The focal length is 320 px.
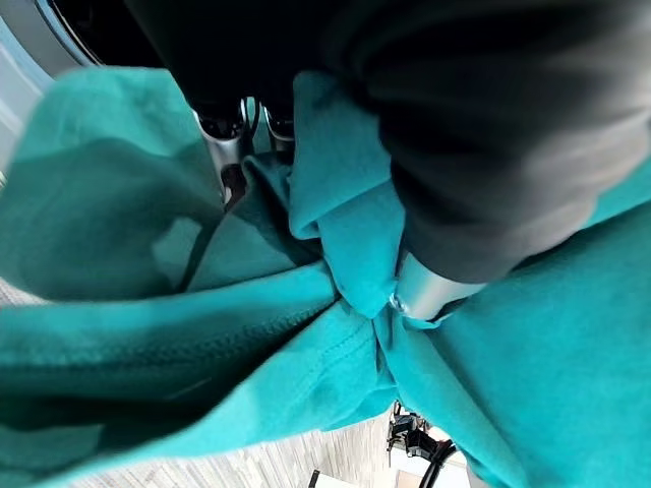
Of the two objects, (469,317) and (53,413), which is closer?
(53,413)

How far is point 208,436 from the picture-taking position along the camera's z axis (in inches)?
3.27

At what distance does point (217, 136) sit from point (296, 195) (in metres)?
0.036

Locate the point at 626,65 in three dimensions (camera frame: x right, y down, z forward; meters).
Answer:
(0.041, -0.027, 0.043)

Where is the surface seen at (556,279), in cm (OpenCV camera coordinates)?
(6.2, 0.5, 8.8)

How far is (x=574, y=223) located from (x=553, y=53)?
3.1cm

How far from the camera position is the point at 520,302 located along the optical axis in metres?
0.093

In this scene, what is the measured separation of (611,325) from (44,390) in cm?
15.0

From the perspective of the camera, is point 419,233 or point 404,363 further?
point 404,363

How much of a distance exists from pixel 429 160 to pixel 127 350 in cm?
9.1

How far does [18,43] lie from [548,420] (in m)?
0.473

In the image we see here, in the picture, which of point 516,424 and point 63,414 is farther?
point 516,424

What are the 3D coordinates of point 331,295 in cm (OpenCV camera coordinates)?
(0.0, 1.0, 9.5)

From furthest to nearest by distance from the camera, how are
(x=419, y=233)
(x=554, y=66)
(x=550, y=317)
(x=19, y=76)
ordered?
(x=19, y=76), (x=550, y=317), (x=419, y=233), (x=554, y=66)

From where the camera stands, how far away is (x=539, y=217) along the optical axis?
0.200 ft

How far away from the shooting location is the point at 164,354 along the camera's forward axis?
90 mm

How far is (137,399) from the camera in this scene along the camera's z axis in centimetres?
8.8

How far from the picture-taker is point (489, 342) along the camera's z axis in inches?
3.95

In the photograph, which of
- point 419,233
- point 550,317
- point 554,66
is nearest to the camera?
point 554,66

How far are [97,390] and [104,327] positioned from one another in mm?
17

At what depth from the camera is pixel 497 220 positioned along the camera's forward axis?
0.062 meters

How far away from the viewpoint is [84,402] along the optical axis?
0.271 feet

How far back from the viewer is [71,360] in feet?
0.273
